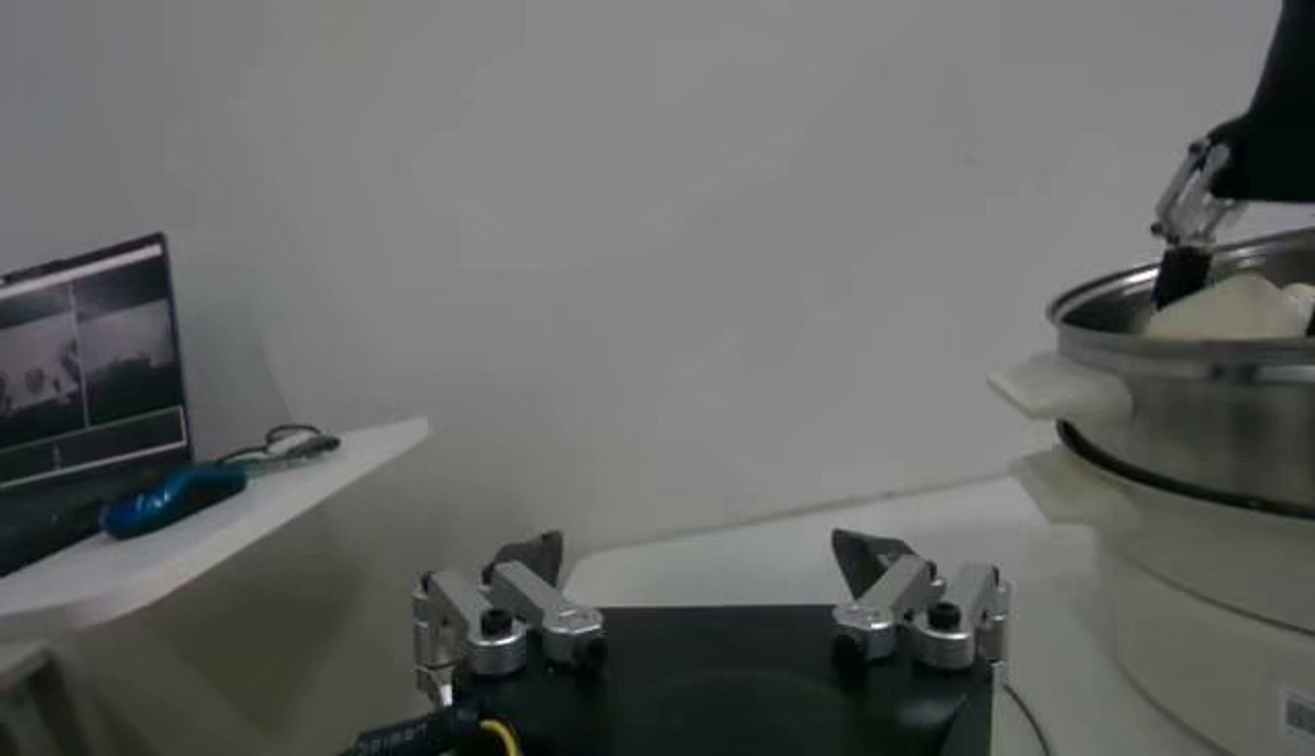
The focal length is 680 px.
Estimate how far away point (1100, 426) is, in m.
0.343
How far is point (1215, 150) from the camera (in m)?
0.348
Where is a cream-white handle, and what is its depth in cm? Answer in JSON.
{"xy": [1057, 389], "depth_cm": 34.3}
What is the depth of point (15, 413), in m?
0.749
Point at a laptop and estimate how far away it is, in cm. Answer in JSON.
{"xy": [93, 397], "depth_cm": 72.2}
